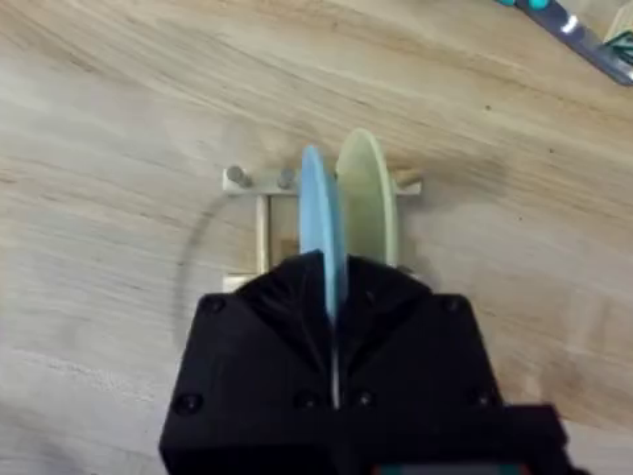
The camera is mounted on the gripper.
Using depth, how far is the point at 191,83 from the dish rack at 263,224?
A: 0.103 meters B: 0.028 meters C: 0.054 meters
Answer: A: 0.103 meters
I want to know how far the point at 580,141 is from the point at 487,227.
A: 0.053 meters B: 0.091 meters
Answer: B: 0.091 meters
How far does the camera sit from the point at 74,24?
A: 0.636 meters B: 1.307 meters C: 0.309 meters
Answer: C: 0.309 meters
From where this photo was taken, how far away is the point at 191,83?
A: 1.427 meters B: 0.670 meters C: 0.314 meters
Answer: C: 0.314 meters
How far does the camera sit from the dish rack at 263,224?
A: 0.311 meters B: 0.154 meters
Answer: A: 0.311 meters
How far is the point at 180,104 from where the picture was taken?
A: 0.186 meters B: 0.896 meters C: 0.314 meters D: 0.530 meters
Answer: C: 0.314 meters
